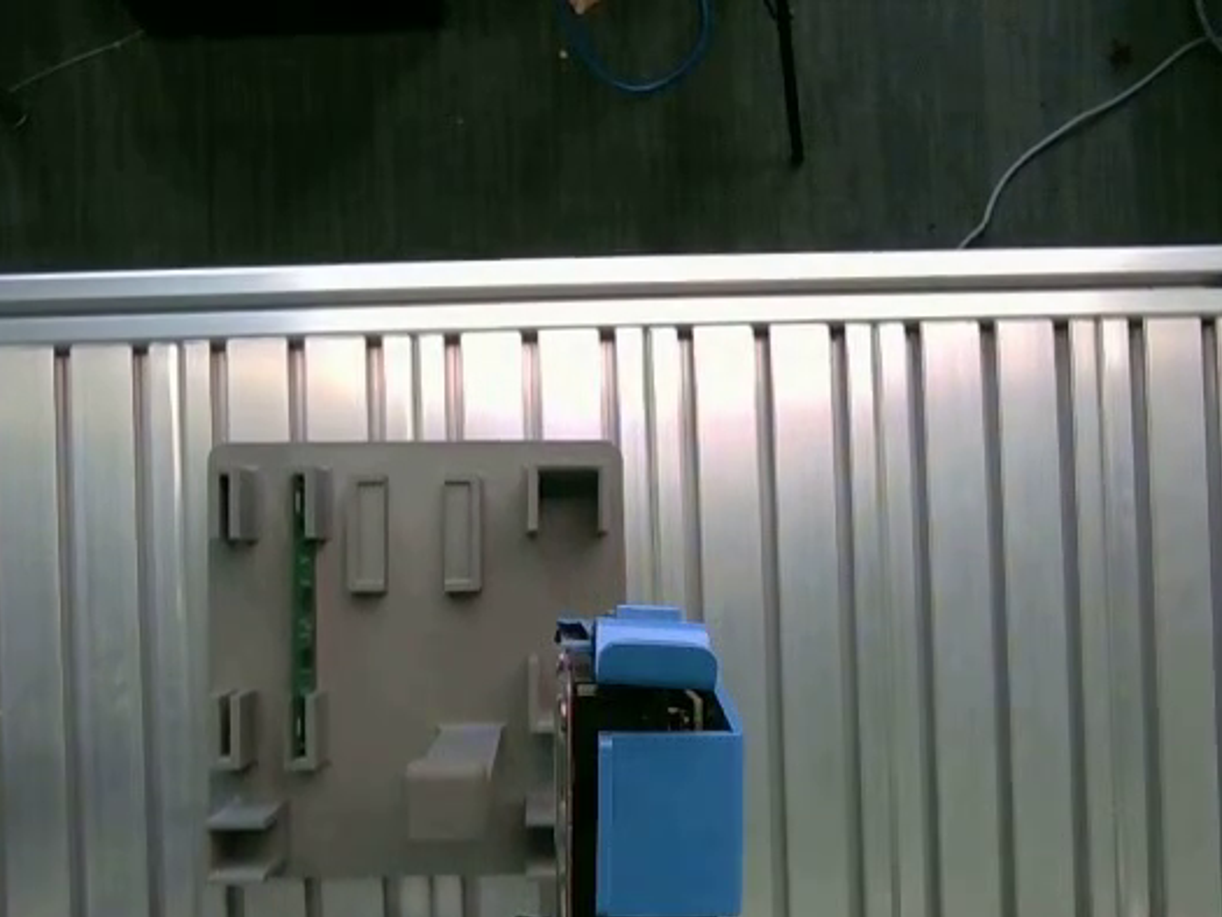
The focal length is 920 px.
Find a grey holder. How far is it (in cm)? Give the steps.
Location: (392, 580)
Opposite edges: (415, 445), (415, 873)
Apparent span = 873 - 445 = 428 px
Physical span: about 21.2 cm
Distance from the camera = focal length * physical span / apparent span = 920 * 21.2 / 428 = 45.6 cm
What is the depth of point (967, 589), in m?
0.47
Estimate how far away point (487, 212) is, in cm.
127.8
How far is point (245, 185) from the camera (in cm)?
126.8
